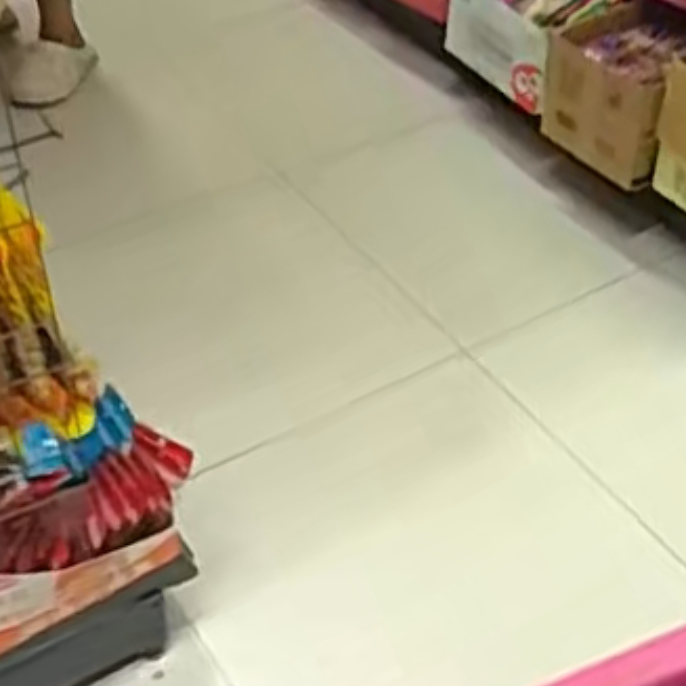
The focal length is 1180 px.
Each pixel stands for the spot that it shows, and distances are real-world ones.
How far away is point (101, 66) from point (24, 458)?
152.9 cm

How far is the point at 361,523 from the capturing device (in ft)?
5.294

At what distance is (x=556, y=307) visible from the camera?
2016mm

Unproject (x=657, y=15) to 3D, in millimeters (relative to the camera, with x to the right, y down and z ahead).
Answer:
(553, -578, 2007)

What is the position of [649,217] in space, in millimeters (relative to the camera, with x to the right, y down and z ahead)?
(580, -239, 2179)

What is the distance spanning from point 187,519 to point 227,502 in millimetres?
59

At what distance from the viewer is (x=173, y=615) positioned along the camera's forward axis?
1488 millimetres

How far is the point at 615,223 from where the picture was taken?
224.2 centimetres

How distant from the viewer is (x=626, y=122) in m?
1.982

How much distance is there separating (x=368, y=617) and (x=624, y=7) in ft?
3.907

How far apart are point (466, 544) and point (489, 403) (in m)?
0.238

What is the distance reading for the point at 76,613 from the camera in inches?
54.34

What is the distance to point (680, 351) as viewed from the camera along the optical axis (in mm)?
1919

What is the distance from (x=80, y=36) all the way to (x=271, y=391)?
123.6 centimetres

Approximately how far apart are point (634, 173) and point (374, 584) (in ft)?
2.947

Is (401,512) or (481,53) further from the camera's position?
(481,53)

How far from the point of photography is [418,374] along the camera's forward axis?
5.909 ft

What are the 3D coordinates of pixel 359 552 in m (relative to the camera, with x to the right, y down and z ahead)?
(0.024, 0.275, 1.573)

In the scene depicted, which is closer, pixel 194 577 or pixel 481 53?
pixel 194 577

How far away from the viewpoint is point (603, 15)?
2.095m
